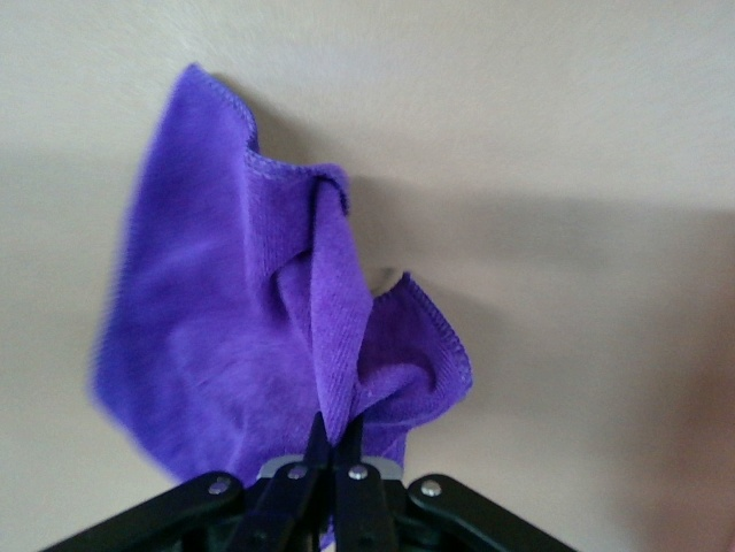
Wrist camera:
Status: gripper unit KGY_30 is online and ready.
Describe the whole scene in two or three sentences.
A crumpled purple cloth with stitched edges lies on a plain, pale surface. A black gripper reaches in from the bottom of the view, with its tips at the cloth. Soft shadows fall across the right side, where a blurry reddish-brown area shows at the edge.
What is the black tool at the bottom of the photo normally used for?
Gripping and picking up objects
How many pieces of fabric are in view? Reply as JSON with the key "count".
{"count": 1}
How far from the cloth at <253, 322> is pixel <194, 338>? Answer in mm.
The segment joining pixel <194, 338> and the cloth at <253, 322> has a length of 33mm.
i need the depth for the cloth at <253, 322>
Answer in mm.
The cloth at <253, 322> has a depth from the camera of 206mm.
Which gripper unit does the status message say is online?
The gripper unit that is online is KGY_30.
